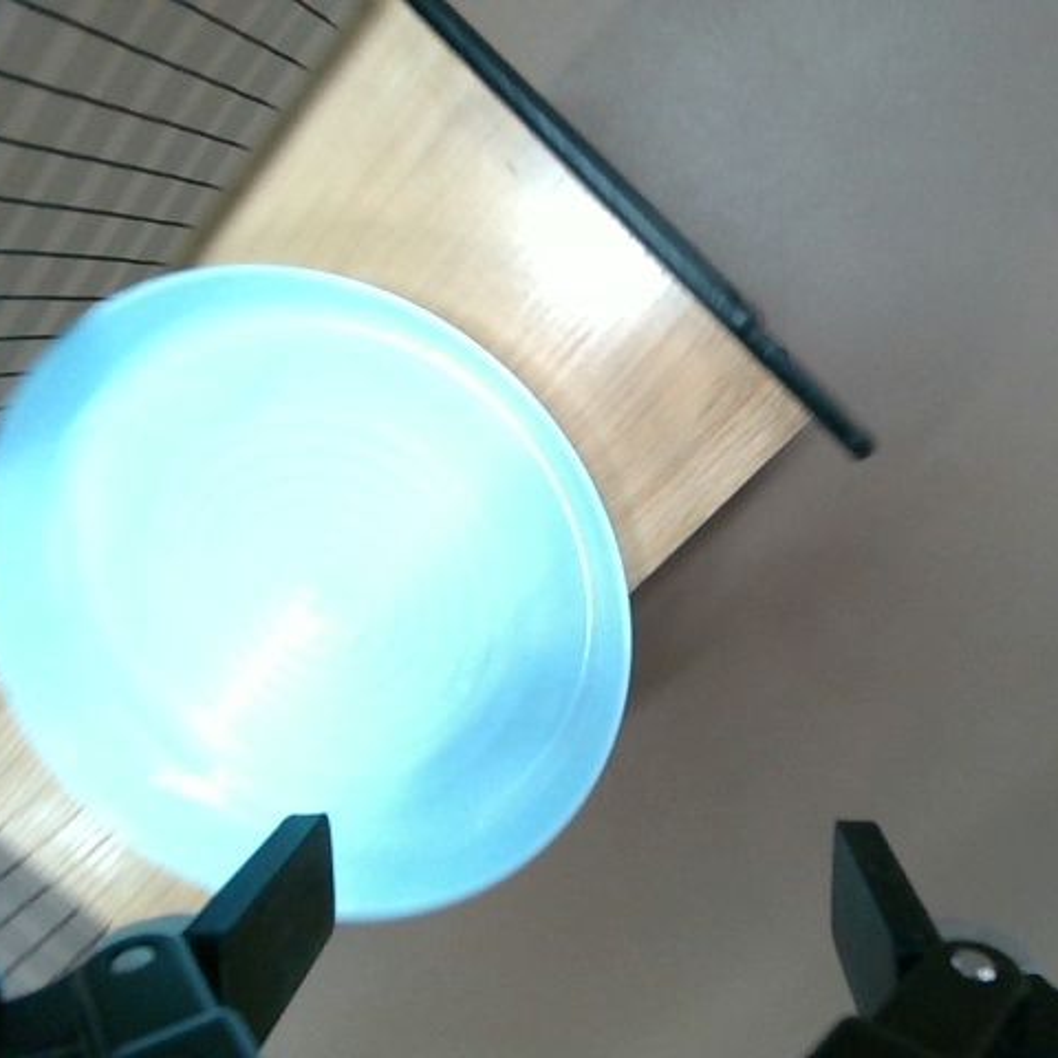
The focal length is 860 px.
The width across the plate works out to 199 millimetres.
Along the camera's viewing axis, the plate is 256 millimetres out.
